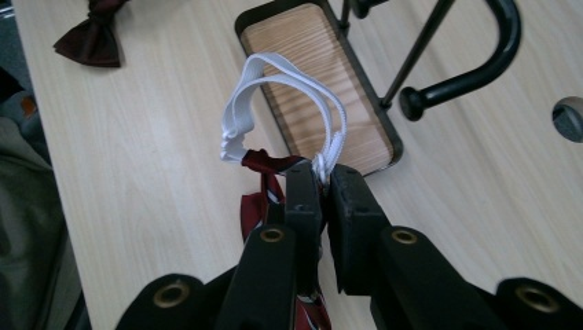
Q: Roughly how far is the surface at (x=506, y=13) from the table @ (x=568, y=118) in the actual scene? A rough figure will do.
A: 28 cm
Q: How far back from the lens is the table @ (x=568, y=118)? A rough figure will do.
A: 31 cm
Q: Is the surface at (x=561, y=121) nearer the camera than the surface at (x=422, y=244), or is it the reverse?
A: the surface at (x=422, y=244)
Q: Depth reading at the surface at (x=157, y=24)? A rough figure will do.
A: 33 cm
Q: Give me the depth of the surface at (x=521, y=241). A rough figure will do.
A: 28 cm
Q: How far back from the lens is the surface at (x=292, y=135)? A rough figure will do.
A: 29 cm
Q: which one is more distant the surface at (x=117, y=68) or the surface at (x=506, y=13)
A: the surface at (x=117, y=68)
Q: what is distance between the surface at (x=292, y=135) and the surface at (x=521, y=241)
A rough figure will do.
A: 24 cm
